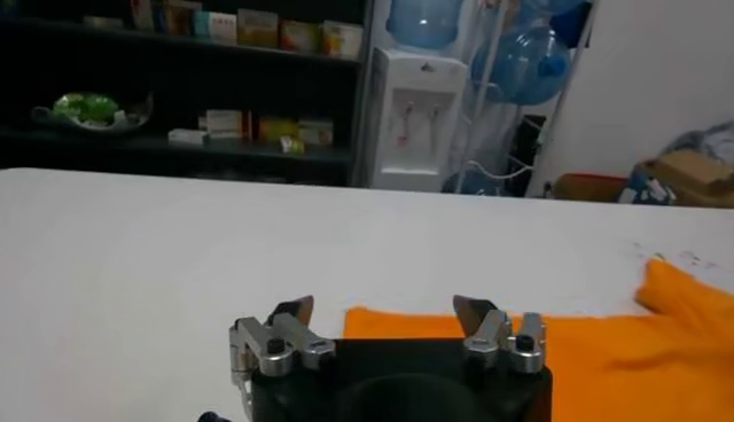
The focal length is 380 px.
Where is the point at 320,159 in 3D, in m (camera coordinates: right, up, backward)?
(-0.199, 0.216, -1.501)

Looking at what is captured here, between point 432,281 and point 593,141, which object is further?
point 593,141

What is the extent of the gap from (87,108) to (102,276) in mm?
1320

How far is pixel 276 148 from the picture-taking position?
153.0 cm

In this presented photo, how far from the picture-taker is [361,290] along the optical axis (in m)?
0.367

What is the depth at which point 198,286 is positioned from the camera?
345 mm

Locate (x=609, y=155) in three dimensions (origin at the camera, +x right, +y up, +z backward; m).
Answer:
(1.307, 0.322, -2.042)

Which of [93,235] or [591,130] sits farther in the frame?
[591,130]

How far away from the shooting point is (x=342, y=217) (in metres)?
0.481

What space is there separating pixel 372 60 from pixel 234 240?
126.4 centimetres

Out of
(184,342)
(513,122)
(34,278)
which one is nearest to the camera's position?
(184,342)

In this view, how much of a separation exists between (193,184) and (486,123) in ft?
5.368

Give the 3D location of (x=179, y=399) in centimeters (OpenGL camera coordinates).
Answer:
(-12.8, -12.4, -25.0)

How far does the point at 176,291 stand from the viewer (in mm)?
335

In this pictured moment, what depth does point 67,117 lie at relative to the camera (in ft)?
4.298

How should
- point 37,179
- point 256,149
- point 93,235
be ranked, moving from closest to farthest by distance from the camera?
1. point 93,235
2. point 37,179
3. point 256,149

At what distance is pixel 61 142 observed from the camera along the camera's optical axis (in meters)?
1.325

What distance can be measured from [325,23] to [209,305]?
53.63 inches

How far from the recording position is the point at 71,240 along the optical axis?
377mm

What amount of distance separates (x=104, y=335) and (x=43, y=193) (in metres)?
0.269

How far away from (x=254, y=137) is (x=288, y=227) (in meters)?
1.285

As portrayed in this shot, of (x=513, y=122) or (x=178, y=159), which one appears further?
(x=513, y=122)

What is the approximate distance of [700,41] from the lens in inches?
69.85
